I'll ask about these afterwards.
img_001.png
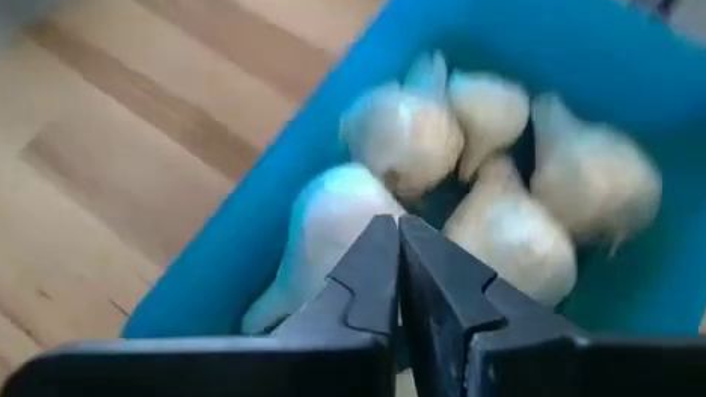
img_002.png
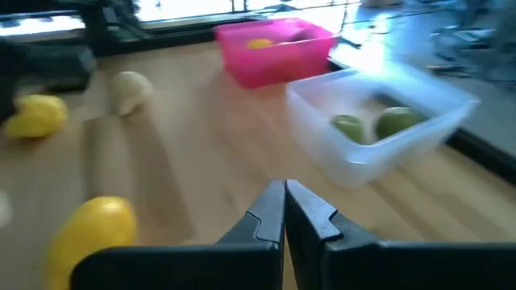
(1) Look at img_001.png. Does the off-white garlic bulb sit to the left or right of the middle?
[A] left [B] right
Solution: B
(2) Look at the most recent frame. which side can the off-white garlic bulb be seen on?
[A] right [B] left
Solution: B
